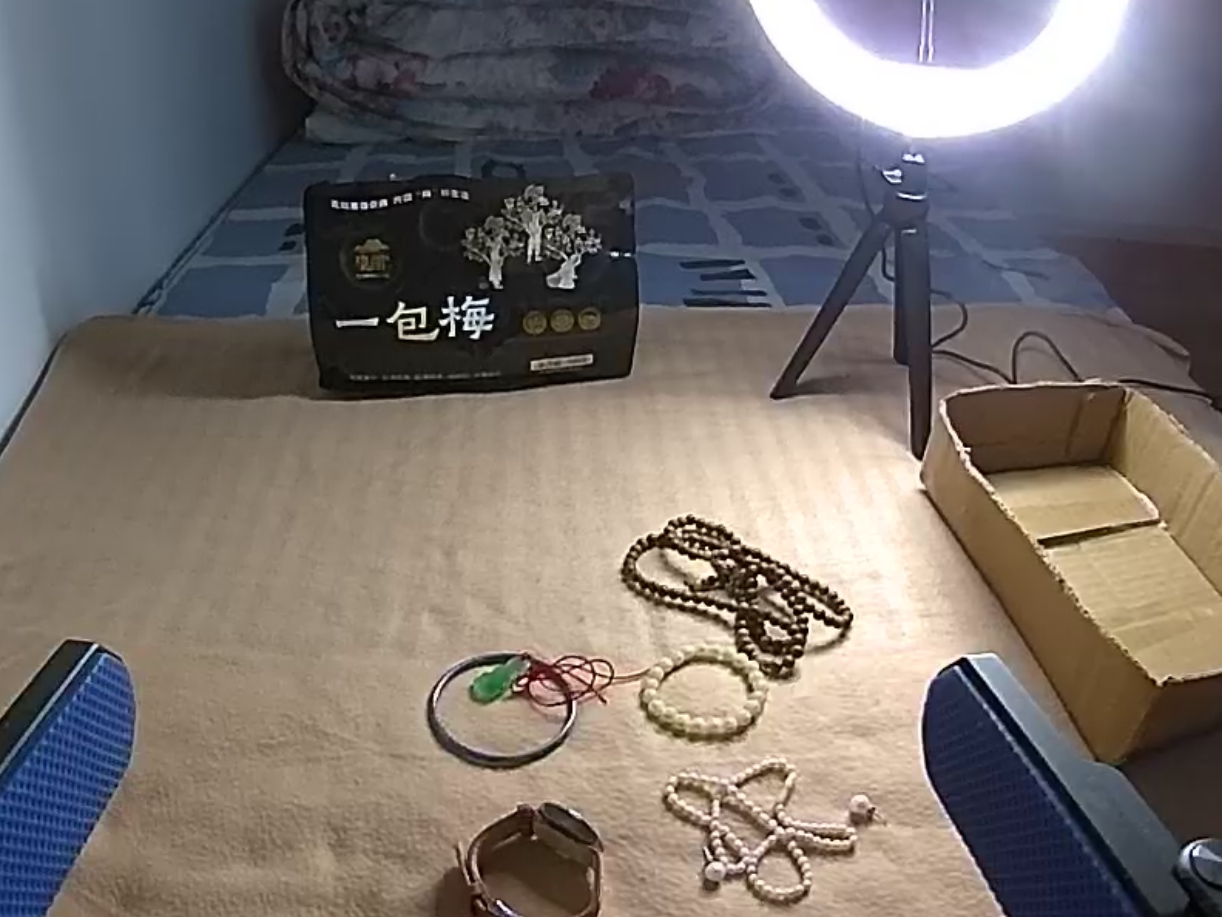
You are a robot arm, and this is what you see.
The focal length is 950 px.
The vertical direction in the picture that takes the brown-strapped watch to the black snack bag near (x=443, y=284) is up.
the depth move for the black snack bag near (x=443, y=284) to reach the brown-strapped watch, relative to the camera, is closer
